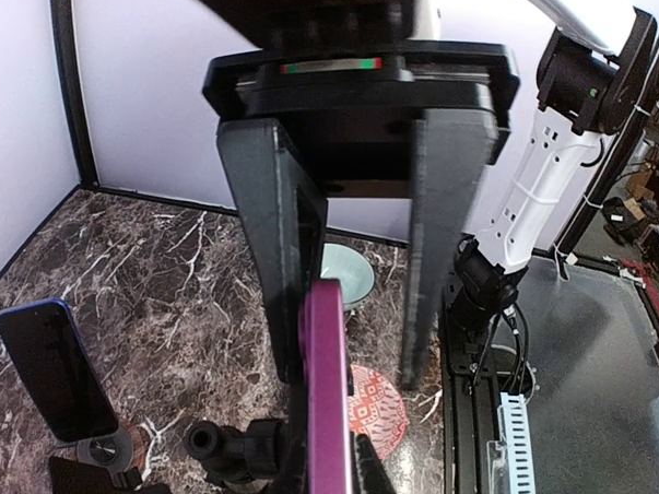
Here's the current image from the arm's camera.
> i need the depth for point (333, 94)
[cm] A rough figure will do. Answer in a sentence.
The distance between the camera and point (333, 94) comes out to 10 centimeters.
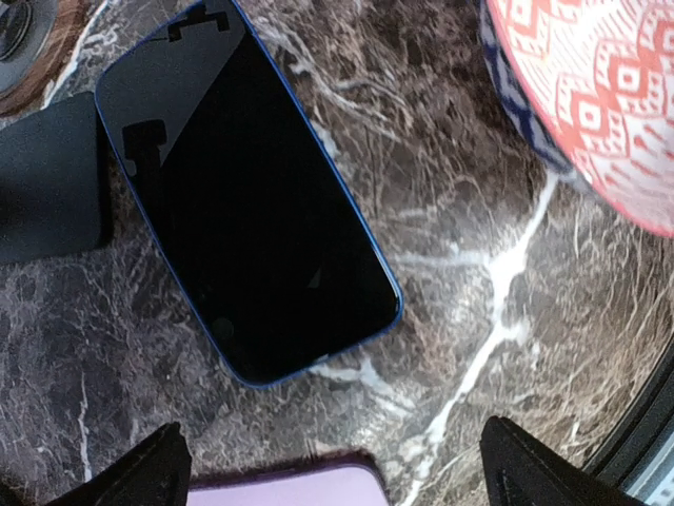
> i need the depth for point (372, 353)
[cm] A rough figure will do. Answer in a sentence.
The distance between the camera and point (372, 353) comes out to 13 centimeters.
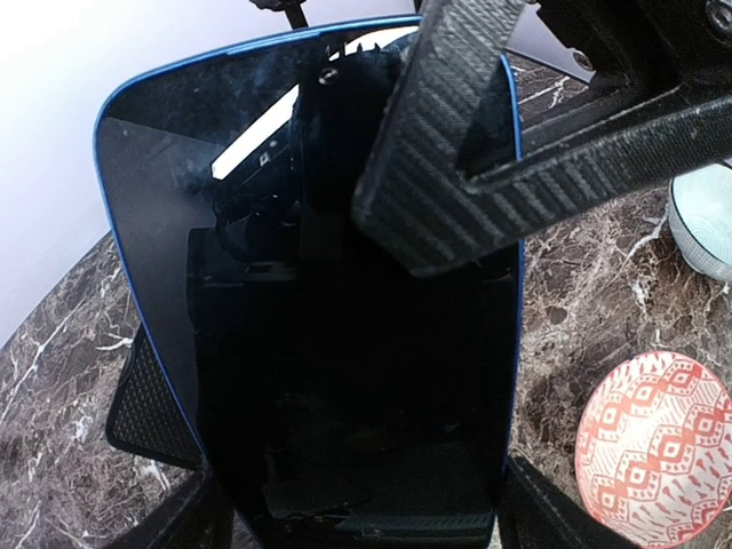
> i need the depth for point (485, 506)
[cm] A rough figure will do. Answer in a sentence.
The distance between the camera and point (485, 506) comes out to 9 centimeters.
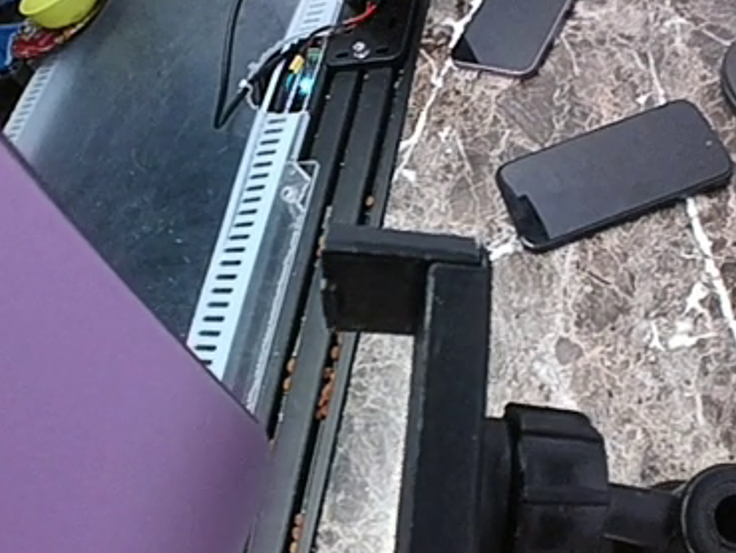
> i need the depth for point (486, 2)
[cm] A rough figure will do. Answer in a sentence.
The distance between the camera and point (486, 2) comes out to 52 centimeters.
